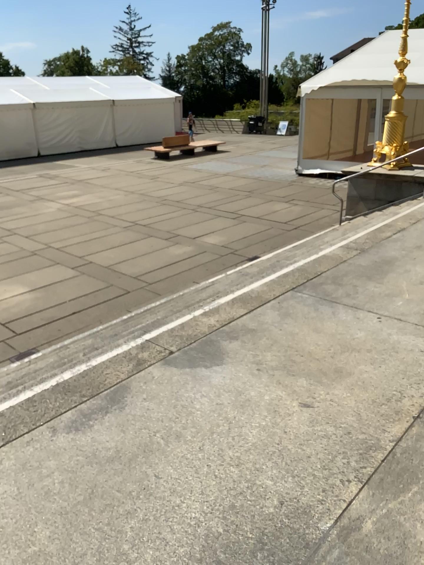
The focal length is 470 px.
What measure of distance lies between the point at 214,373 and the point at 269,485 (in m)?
0.89

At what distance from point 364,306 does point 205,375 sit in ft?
4.88

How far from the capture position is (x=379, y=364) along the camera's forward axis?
110 inches

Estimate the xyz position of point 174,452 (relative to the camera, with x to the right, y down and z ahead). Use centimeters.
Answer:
(-17, 80, 214)

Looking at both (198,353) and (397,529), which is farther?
(198,353)

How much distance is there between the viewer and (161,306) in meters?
3.62

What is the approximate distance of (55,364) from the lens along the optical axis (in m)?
2.87

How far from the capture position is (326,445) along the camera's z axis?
2.16 meters

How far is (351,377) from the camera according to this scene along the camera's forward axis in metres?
2.67

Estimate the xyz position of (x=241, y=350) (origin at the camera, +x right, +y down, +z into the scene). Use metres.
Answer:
(0.19, 0.47, 2.99)

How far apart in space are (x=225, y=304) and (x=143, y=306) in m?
0.63

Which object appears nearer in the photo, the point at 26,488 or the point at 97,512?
the point at 97,512

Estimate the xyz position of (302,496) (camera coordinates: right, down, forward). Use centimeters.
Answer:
(36, 88, 189)

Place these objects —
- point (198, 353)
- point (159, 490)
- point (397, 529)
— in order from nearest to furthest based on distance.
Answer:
1. point (397, 529)
2. point (159, 490)
3. point (198, 353)

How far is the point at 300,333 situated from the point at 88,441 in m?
1.56

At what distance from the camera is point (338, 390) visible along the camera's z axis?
255 centimetres

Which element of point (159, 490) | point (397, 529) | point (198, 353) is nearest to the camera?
point (397, 529)

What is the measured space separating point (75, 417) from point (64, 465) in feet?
1.15

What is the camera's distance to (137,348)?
3043 millimetres

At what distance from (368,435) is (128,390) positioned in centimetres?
126

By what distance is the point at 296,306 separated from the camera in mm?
3570

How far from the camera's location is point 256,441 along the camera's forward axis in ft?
7.20

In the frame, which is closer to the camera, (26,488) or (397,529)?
(397,529)
